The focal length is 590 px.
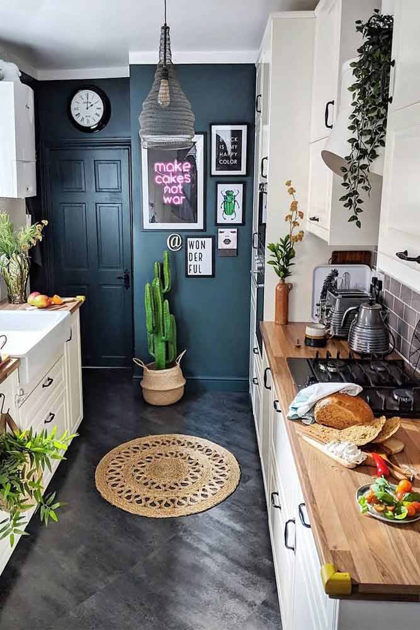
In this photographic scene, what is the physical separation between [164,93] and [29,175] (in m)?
1.77

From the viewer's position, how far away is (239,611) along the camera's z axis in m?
2.41

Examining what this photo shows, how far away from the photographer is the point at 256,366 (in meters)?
3.87

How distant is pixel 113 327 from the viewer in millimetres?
5312

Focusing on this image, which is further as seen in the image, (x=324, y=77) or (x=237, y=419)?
(x=237, y=419)

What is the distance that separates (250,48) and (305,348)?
238 centimetres

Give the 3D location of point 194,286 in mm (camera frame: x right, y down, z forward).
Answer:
(-119, -225, 4656)

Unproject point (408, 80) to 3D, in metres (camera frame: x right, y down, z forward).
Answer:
(0.56, -0.66, 1.67)

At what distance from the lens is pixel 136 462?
11.9 ft

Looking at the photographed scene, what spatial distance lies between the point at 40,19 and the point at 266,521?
3.04 m

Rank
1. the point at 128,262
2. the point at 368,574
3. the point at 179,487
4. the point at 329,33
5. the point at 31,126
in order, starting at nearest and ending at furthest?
1. the point at 368,574
2. the point at 329,33
3. the point at 179,487
4. the point at 31,126
5. the point at 128,262

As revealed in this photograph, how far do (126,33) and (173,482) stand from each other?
2.75 meters

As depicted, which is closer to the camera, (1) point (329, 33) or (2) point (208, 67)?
(1) point (329, 33)

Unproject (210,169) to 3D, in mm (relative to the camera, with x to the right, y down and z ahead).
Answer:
(0, -1087, 4441)

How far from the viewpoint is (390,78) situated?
1.94m

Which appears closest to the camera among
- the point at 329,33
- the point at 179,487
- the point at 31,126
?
the point at 329,33

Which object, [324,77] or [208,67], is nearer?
[324,77]

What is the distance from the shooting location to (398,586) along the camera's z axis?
124 cm

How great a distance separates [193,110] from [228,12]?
1.15m

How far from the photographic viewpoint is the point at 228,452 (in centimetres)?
377

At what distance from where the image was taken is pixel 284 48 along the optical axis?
3109mm

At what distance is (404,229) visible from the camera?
1720 millimetres

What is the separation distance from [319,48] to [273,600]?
2570 millimetres
